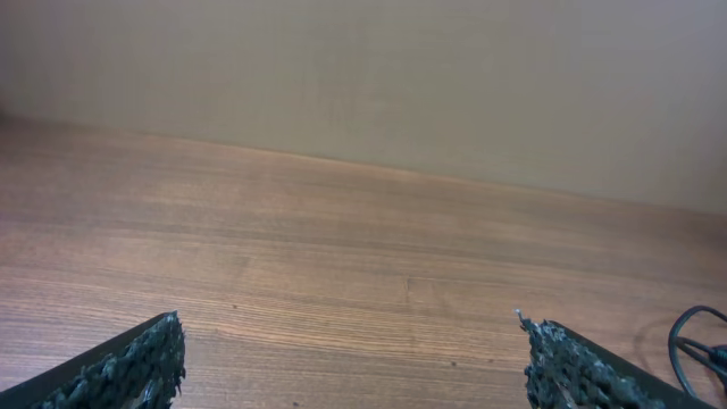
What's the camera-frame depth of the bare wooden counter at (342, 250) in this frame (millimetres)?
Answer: 409 millimeters
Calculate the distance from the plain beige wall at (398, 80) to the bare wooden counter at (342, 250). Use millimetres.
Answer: 296 millimeters
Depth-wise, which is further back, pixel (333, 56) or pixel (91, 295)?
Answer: pixel (333, 56)
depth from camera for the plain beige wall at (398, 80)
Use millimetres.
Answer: 563 millimeters
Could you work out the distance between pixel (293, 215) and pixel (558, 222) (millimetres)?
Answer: 391 millimeters
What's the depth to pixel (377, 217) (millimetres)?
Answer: 481 millimeters
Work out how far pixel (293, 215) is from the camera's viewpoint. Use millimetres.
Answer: 452 millimeters
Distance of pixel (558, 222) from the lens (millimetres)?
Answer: 551 millimeters
